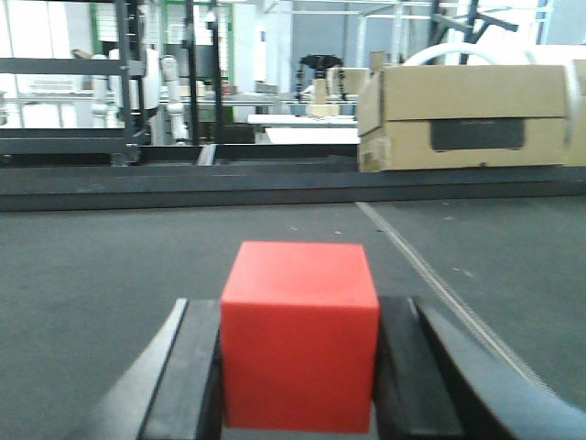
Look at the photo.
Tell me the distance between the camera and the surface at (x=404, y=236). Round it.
36 in.

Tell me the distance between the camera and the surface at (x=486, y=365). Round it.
3 in.

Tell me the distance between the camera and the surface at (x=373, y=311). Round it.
4 in.

